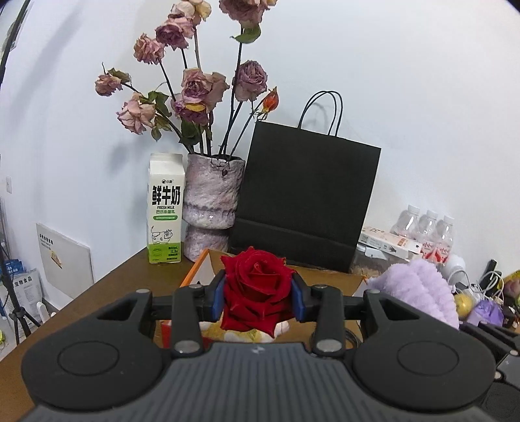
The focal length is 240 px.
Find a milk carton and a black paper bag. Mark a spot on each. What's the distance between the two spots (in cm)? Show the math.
Milk carton: pixel (165, 209), depth ≈ 46.0 cm
Black paper bag: pixel (305, 201), depth ≈ 45.6 cm
Offset across the image ≈ 27.7 cm
Depth offset = 46.0 − 45.6 = 0.4 cm
Straight-line distance = √(offset across the image² + depth offset²) = √(27.7² + 0.4²) = 27.7 cm
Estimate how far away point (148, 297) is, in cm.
8.8
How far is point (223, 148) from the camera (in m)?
0.448
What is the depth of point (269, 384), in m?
0.045
